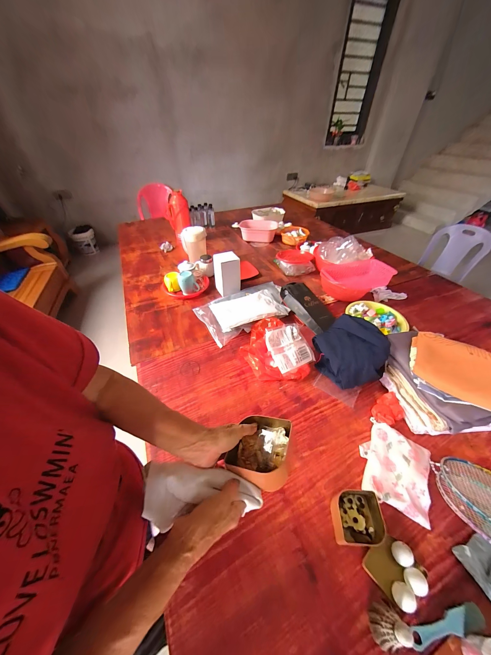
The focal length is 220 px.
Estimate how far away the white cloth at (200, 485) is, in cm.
33.8
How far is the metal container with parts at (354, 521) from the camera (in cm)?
52.2
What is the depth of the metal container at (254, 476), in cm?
39.0
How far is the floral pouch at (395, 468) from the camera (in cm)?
60.7
